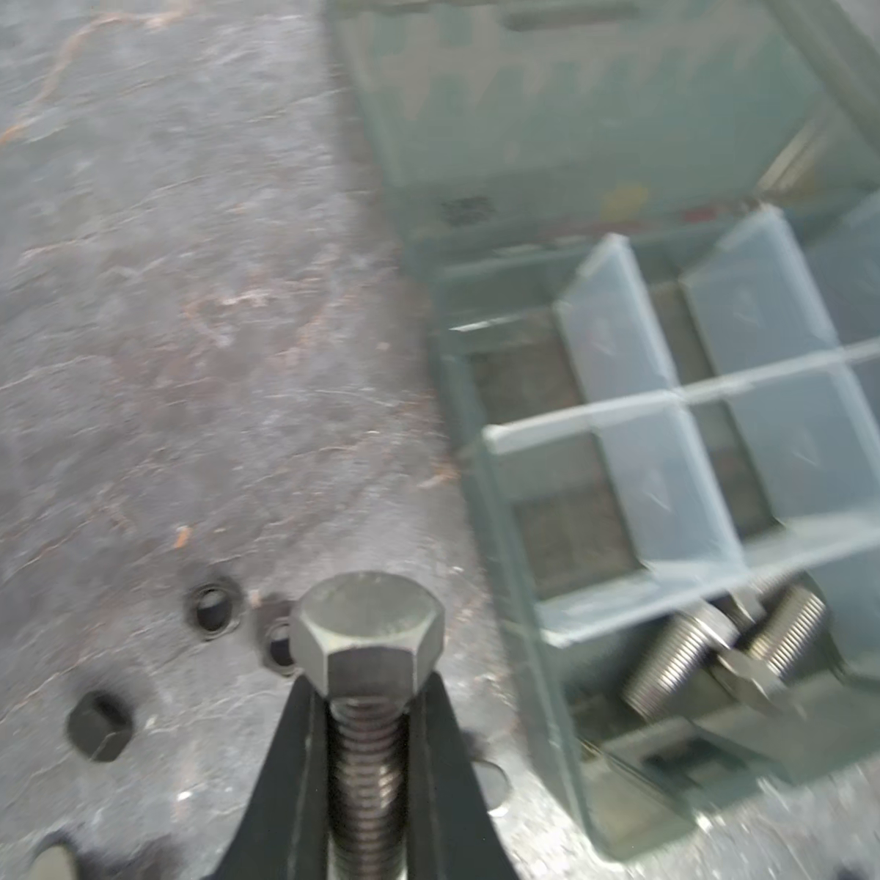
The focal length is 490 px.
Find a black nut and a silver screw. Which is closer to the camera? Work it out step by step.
Black nut: at (101, 722), depth ≈ 17.2 cm
Silver screw: at (795, 625), depth ≈ 20.2 cm
Comparison: 17.2 < 20.2
Closer to the camera: black nut
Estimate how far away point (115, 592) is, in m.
0.201
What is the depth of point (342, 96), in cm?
27.0
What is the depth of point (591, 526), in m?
0.224
